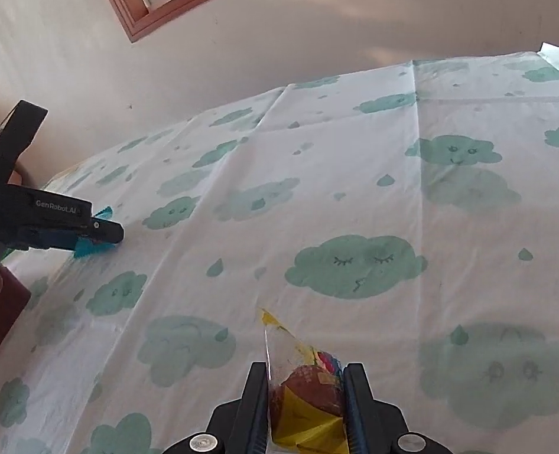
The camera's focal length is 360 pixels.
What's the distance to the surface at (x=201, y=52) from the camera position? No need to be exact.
The surface at (x=201, y=52) lies at roughly 1179 millimetres from the camera.

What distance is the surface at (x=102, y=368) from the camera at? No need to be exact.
Looking through the camera, the surface at (x=102, y=368) is about 196 millimetres away.

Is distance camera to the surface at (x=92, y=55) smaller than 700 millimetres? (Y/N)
N

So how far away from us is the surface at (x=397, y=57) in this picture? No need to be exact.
Relative to the camera, the surface at (x=397, y=57) sits at a depth of 974 millimetres.

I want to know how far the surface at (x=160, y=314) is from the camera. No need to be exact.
The camera is separated from the surface at (x=160, y=314) by 213 millimetres.

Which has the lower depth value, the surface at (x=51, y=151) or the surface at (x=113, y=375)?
Of the surface at (x=51, y=151) and the surface at (x=113, y=375), nearest the camera position is the surface at (x=113, y=375).

